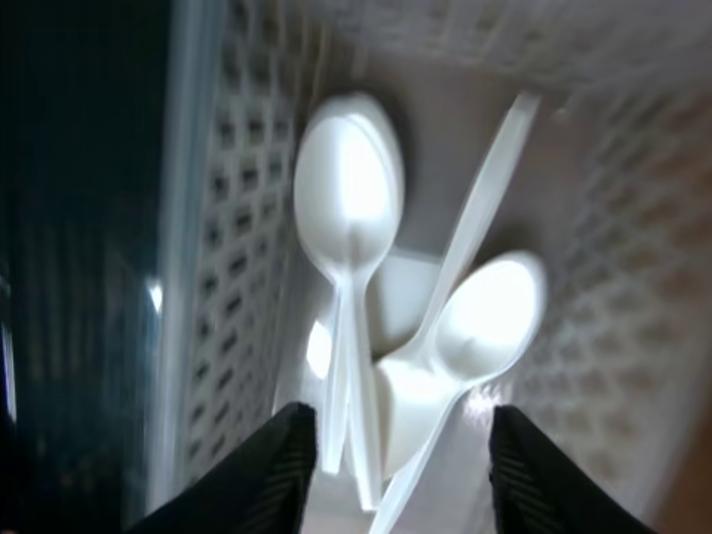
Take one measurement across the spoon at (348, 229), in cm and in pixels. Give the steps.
True span ≈ 14.3 cm
Endpoints: (348, 97), (348, 433)
Span in pixels = 433 − 97 = 336 px
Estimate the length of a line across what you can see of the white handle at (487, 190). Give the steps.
True span ≈ 10.7 cm
Endpoints: (420, 337), (530, 96)
Span in pixels = √((530 − 420)² + (337 − 96)²) = 265 px
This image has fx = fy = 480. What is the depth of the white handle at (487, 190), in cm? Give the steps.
Distance from the camera = focal length × true span / span in pixels = 480 × 10.7 / 265 = 19.4 cm
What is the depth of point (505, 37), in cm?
17.9
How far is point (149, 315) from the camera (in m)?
0.22
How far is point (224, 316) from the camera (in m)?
0.15
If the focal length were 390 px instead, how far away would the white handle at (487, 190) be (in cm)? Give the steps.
Distance from the camera = focal length × true span / span in pixels = 390 × 10.7 / 265 = 15.7 cm
